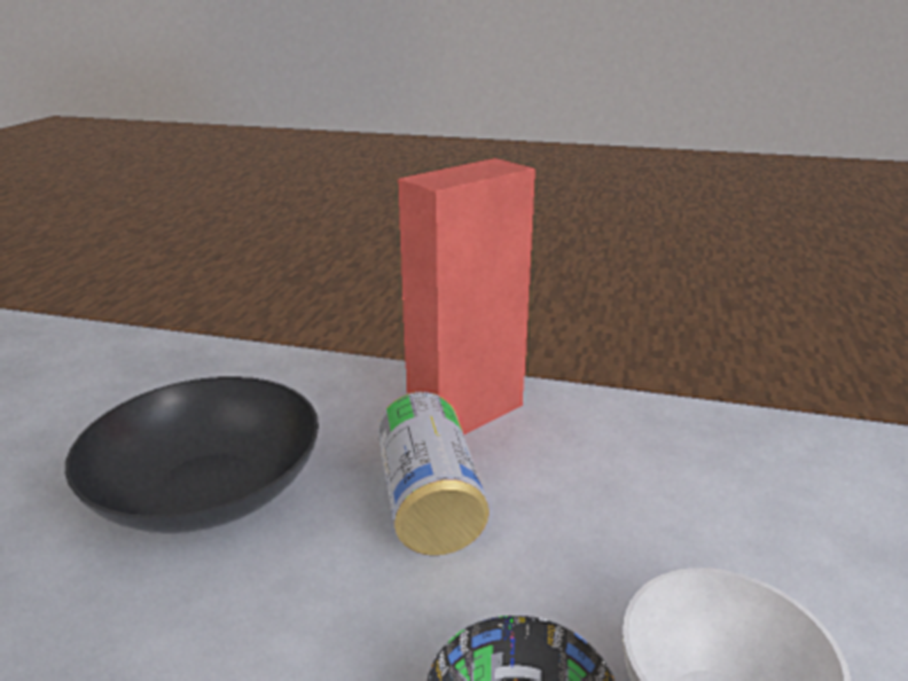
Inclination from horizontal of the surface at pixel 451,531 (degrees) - 90 degrees
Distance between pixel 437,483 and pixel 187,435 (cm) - 26.0 cm
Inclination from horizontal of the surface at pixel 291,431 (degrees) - 47 degrees
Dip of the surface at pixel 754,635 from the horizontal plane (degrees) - 57 degrees
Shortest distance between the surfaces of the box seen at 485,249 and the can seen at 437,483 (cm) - 0.8 cm
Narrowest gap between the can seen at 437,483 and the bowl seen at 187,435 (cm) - 4.8 cm
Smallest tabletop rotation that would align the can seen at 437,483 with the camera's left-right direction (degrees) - 79 degrees
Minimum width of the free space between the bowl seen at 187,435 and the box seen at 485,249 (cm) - 8.6 cm
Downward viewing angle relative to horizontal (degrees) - 28 degrees
